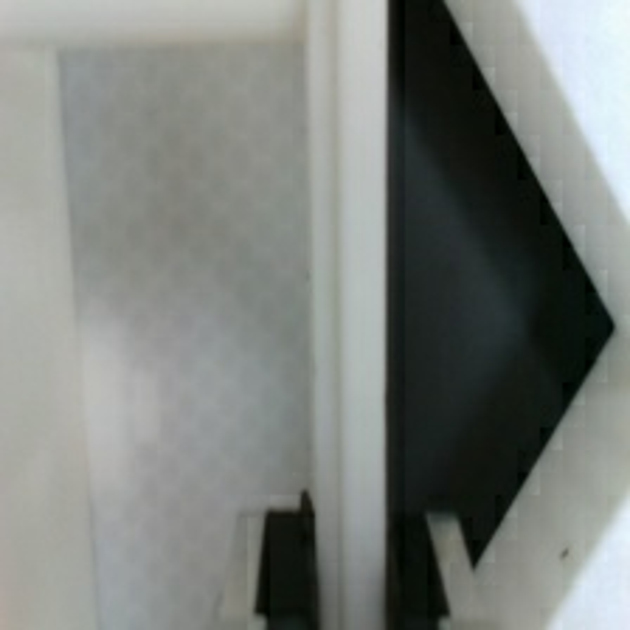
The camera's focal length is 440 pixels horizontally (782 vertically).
The distance between the lens and the surface at (476, 434) is 12.9 centimetres.
From the viewpoint, the surface at (445, 468) is farther than the surface at (597, 40) by approximately 3.7 centimetres.
Checking the surface at (611, 217) against the surface at (572, 324), the one with less depth is the surface at (611, 217).
Going straight from the surface at (611, 217) to the surface at (572, 324) covers 2.9 centimetres.
From where the picture was taken, the surface at (592, 518) is about 11.0 centimetres away.
The surface at (569, 139) appears at a camera distance of 10.1 centimetres.
